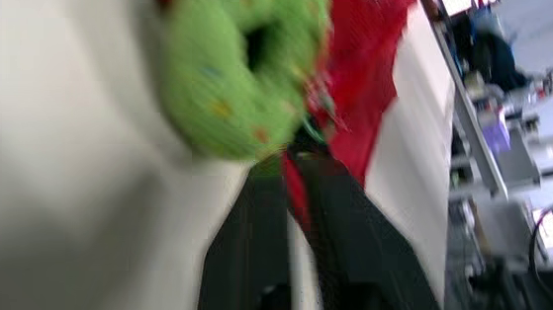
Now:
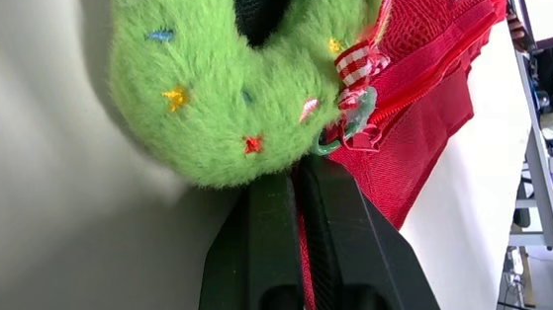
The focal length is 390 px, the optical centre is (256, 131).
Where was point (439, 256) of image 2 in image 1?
[400, 195]
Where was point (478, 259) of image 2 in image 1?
[429, 197]
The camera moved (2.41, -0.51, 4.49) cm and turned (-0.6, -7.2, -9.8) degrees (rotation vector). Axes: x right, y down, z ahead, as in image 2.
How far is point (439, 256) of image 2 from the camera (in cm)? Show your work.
In image 1: (400, 195)
Lens distortion: small
Corrected for the turn = (400, 195) rotated by (0.6, 7.2, 9.8) degrees = (444, 223)
Parallax in y = 223 - 256 = -33 px
Pixels from centre = 223 - 131 = 92 px
Depth = (focal length × move down - pixels from centre × move ahead) / parallax = (390 × (-0.51) - 92 × 4.49) / (-33) = (-198.9 - 413.08) / (-33) = -611.98 / (-33) = 18.5 cm
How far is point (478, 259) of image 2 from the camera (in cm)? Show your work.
In image 1: (429, 197)
Lens distortion: small
Corrected for the turn = (429, 197) rotated by (0.6, 7.2, 9.8) degrees = (476, 232)
Parallax in y = 232 - 259 = -27 px
Pixels from centre = 232 - 131 = 101 px
Depth = (focal length × move down - pixels from centre × move ahead) / parallax = (390 × (-0.51) - 101 × 4.49) / (-27) = (-198.9 - 453.49) / (-27) = -652.39 / (-27) = 24.2 cm
